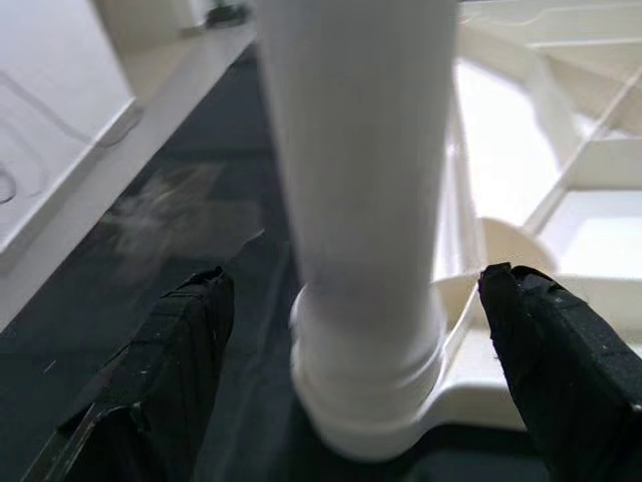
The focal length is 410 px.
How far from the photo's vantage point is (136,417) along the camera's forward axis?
0.059 m

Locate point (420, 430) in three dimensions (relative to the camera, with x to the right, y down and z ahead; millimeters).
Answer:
(34, 65, 139)

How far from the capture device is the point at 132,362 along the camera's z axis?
66 mm

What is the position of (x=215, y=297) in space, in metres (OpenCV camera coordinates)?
(-0.024, 0.013, 0.093)

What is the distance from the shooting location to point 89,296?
212 millimetres

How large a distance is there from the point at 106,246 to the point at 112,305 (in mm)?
51

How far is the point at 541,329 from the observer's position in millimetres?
77

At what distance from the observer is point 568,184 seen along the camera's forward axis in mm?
236

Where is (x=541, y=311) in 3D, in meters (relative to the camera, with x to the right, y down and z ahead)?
(0.042, 0.014, 0.078)

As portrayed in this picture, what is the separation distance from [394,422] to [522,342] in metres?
0.069

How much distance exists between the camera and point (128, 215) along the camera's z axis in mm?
262

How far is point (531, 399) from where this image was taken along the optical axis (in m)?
0.077

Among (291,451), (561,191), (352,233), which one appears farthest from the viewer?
(561,191)

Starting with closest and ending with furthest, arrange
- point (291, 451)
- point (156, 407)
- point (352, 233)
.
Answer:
1. point (156, 407)
2. point (352, 233)
3. point (291, 451)

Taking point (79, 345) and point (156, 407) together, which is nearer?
point (156, 407)

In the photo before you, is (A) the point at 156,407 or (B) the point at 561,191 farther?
(B) the point at 561,191

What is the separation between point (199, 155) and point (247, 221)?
9.9 centimetres

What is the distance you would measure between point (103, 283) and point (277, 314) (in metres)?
0.103

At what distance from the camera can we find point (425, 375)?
13.3 centimetres

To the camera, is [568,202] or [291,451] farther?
[568,202]

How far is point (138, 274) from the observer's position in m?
0.219

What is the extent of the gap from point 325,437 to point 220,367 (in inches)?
2.71

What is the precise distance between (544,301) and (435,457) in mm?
90
